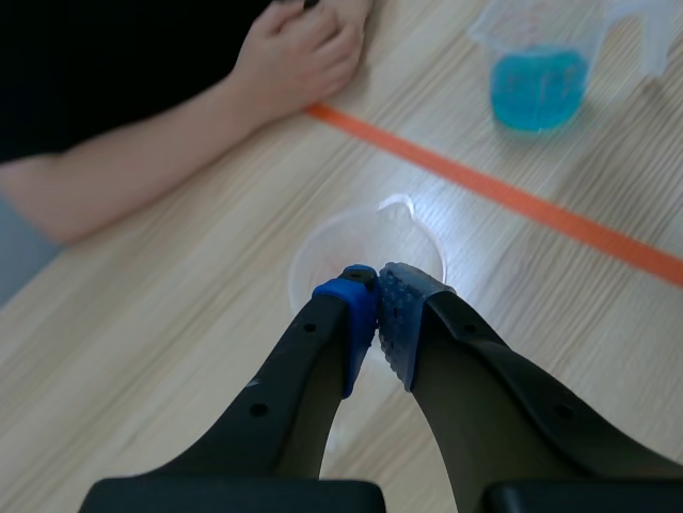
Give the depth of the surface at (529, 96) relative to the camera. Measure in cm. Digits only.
32.8
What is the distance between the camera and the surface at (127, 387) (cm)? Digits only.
36.0
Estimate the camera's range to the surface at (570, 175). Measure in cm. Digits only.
33.5
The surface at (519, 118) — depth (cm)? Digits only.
35.1
